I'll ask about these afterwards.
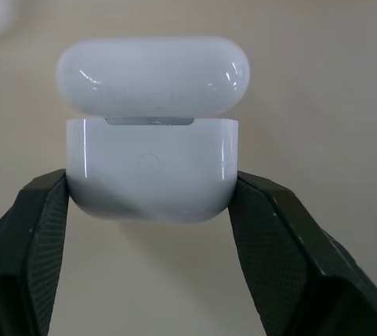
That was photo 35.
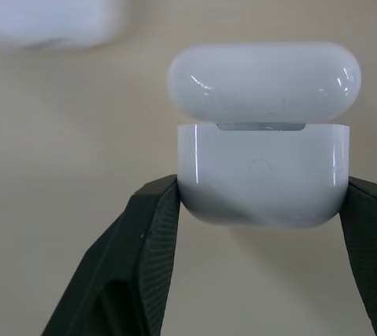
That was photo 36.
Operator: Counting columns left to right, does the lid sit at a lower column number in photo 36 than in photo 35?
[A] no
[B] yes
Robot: A
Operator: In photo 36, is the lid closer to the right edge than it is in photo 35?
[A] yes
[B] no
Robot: A
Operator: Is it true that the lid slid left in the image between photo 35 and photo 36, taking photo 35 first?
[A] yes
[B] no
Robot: B
